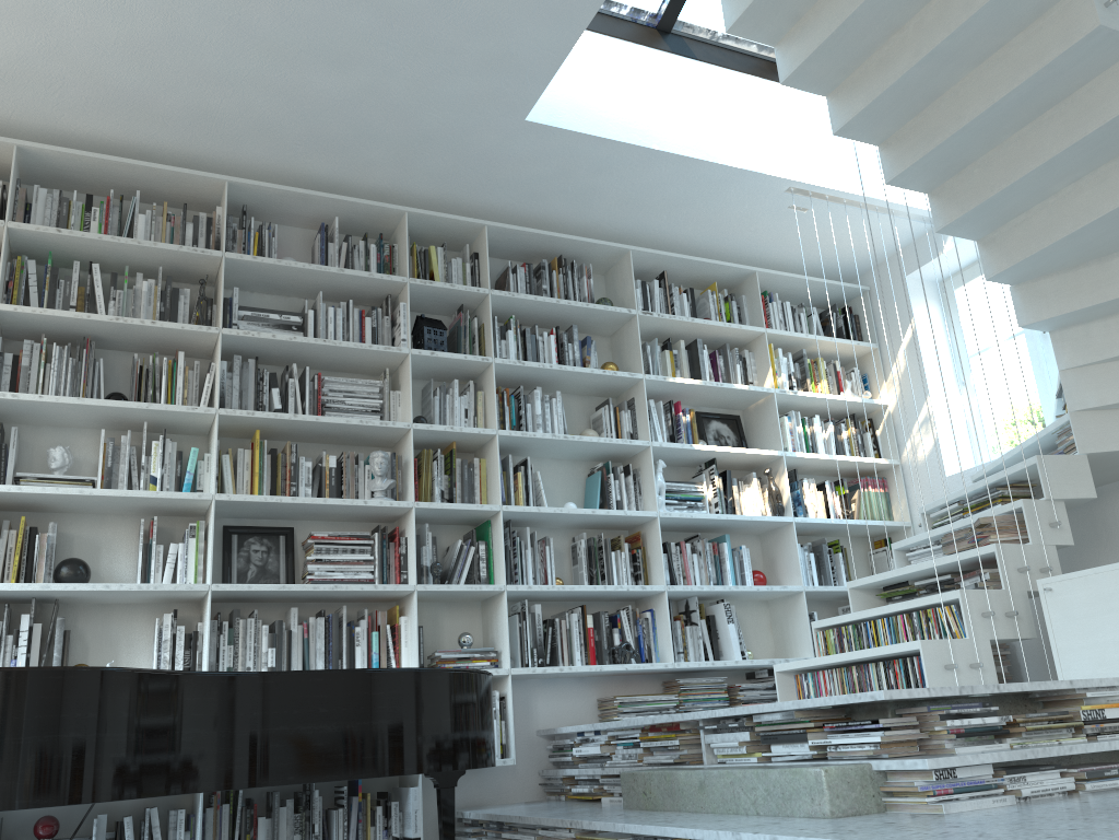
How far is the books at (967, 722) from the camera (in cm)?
279.1
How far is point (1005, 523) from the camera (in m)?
3.928
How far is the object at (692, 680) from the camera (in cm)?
484.8
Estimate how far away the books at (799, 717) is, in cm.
304.4
